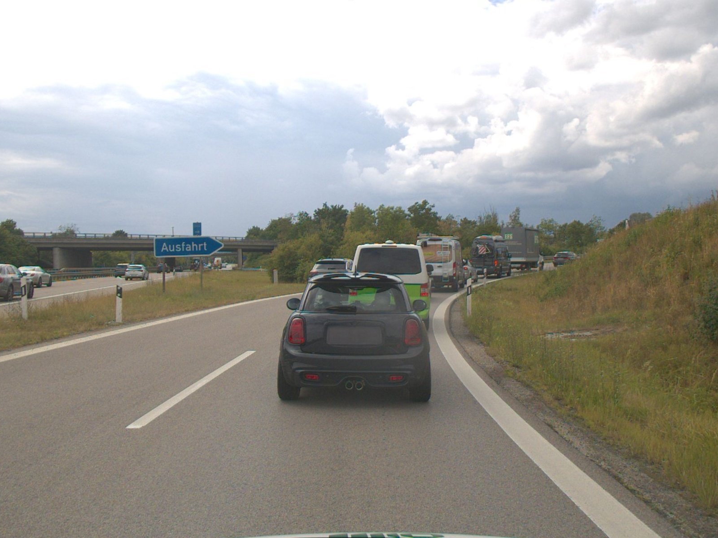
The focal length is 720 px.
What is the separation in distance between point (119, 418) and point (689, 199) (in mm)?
18119

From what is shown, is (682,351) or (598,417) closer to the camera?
(598,417)

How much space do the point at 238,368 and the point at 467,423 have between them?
177 inches

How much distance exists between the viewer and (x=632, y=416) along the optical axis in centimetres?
742

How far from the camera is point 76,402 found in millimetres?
8002

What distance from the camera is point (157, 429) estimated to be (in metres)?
6.72

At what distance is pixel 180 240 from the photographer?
3642cm

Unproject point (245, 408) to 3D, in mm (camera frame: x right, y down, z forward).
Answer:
(-1205, 1417, 7692)

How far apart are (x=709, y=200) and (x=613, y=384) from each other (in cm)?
1485

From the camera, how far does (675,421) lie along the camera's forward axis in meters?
7.11

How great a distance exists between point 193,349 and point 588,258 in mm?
22327

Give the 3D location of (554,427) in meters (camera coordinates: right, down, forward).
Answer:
(1.87, 1.45, 6.97)

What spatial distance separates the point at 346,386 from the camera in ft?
29.3

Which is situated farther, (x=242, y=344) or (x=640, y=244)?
(x=640, y=244)

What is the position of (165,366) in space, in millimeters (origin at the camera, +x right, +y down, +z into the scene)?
(-2899, 1391, 10836)

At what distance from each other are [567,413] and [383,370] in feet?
6.77

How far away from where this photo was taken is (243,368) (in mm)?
10639

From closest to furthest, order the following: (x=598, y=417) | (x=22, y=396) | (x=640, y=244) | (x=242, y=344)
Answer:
(x=598, y=417), (x=22, y=396), (x=242, y=344), (x=640, y=244)

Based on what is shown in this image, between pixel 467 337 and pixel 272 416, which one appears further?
pixel 467 337

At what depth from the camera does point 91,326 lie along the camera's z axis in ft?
53.8

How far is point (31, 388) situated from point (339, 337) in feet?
12.9

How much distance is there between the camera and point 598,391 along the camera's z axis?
27.9 ft

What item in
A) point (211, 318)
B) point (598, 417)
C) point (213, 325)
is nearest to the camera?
point (598, 417)
